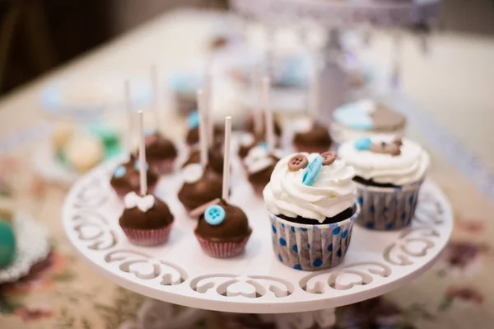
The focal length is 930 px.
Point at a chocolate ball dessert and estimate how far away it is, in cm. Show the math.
Location: (222, 230)
Edges: (218, 199), (226, 257)
Apparent size = sqrt((226 - 218)^2 + (257 - 199)^2) = 59 px
True size: about 4.4 cm
Depth = focal length * true size / apparent size = 930 * 4.4 / 59 = 69.4 cm
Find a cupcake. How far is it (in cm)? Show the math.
Location: (311, 210)
Edges: (309, 270), (312, 153)
Apparent size = sqrt((312 - 309)^2 + (270 - 153)^2) = 117 px
True size: about 8.4 cm
Depth = focal length * true size / apparent size = 930 * 8.4 / 117 = 66.8 cm
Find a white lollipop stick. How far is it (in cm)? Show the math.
Location: (142, 156)
Edges: (141, 110), (143, 195)
Apparent size = sqrt((143 - 141)^2 + (195 - 110)^2) = 85 px
True size: about 6.5 cm
Depth = focal length * true size / apparent size = 930 * 6.5 / 85 = 71.1 cm
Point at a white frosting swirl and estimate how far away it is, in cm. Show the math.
Location: (313, 195)
Edges: (263, 194), (355, 187)
Apparent size = sqrt((355 - 263)^2 + (194 - 187)^2) = 92 px
True size: about 6.6 cm
Depth = focal length * true size / apparent size = 930 * 6.6 / 92 = 66.7 cm
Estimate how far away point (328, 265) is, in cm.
67.8
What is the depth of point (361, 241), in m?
0.720
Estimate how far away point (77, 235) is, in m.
0.712
